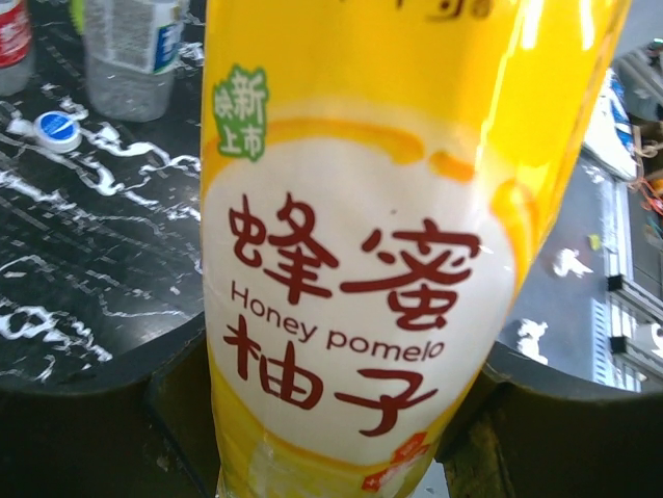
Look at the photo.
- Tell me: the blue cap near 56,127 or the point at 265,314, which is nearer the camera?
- the point at 265,314
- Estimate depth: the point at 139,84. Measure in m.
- approximately 0.329 meters
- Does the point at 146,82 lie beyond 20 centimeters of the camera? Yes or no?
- yes
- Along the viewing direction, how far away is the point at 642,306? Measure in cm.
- approximately 71.2 centimeters
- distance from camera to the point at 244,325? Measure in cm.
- approximately 7.0 centimeters
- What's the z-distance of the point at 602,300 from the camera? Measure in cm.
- approximately 67.6 centimeters
